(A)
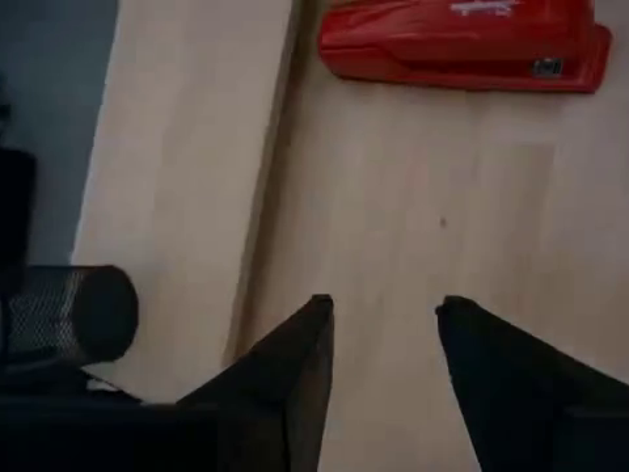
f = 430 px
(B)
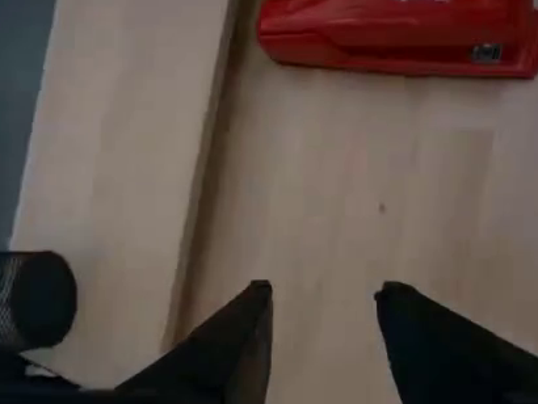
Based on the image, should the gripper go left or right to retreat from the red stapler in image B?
Left.
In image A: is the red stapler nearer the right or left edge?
Right.
